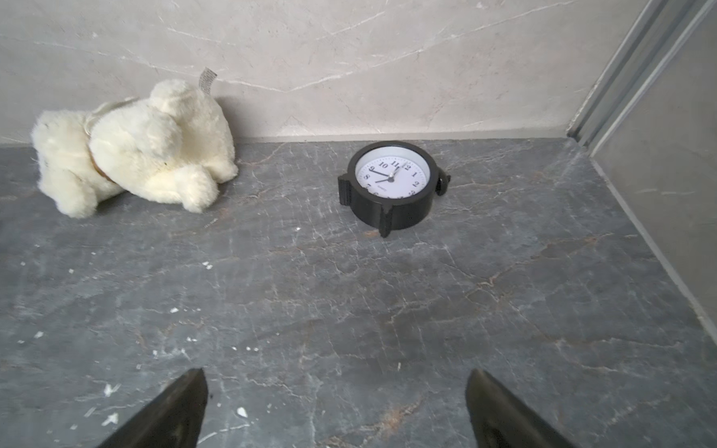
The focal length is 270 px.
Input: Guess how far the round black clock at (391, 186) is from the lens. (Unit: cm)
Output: Roughly 29.9 cm.
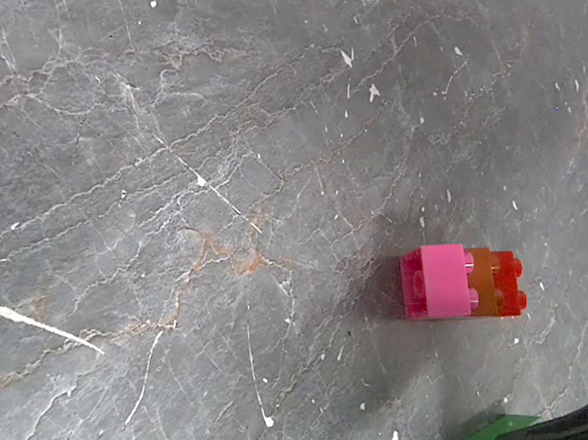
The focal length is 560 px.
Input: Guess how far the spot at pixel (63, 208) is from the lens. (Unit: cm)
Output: Roughly 17.3 cm.
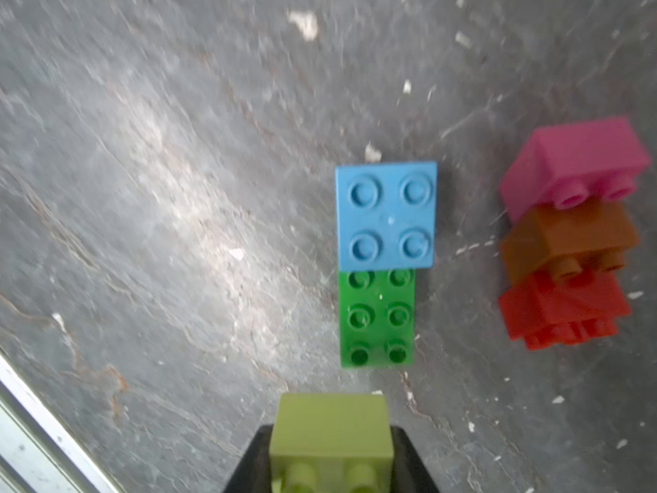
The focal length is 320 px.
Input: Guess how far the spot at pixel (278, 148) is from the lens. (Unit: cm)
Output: Roughly 13.5 cm.
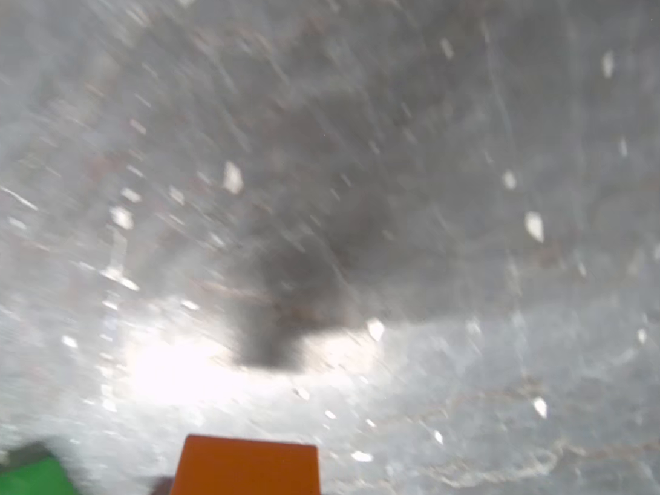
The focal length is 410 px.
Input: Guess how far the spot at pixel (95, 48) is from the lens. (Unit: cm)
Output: Roughly 10.5 cm.
